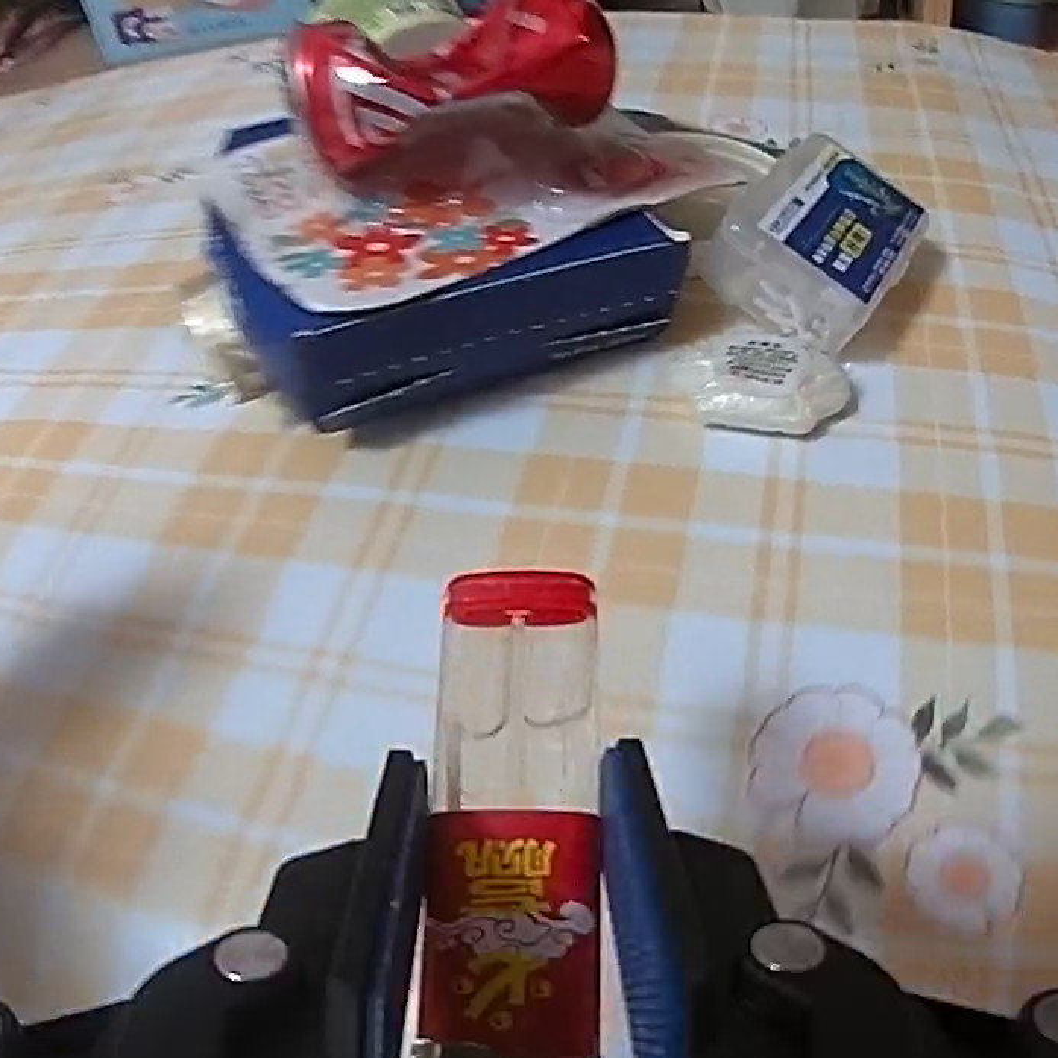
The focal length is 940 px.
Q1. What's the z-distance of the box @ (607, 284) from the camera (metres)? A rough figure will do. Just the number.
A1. 0.26

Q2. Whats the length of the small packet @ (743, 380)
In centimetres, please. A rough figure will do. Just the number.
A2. 5

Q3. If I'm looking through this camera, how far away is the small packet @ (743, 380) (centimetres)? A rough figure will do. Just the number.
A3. 26

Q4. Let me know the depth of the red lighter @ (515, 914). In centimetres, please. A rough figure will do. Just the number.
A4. 11

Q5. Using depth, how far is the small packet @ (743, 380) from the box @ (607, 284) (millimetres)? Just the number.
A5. 48

